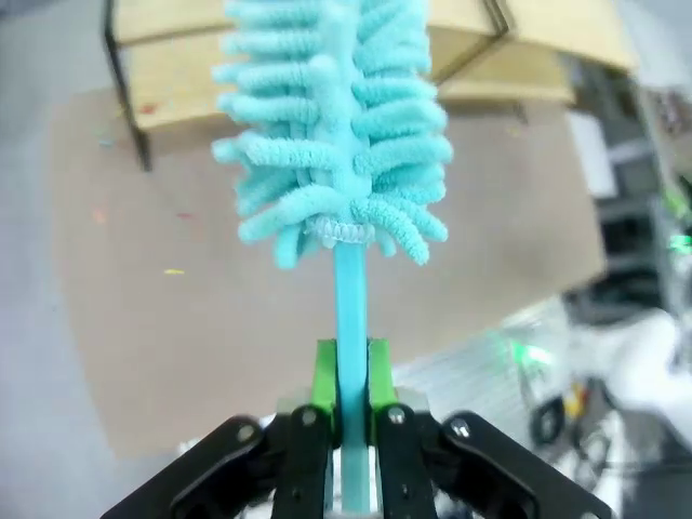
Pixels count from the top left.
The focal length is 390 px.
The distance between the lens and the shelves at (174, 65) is 0.423 m.
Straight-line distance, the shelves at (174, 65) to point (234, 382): 0.471 m.
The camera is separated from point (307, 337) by 0.633 m.
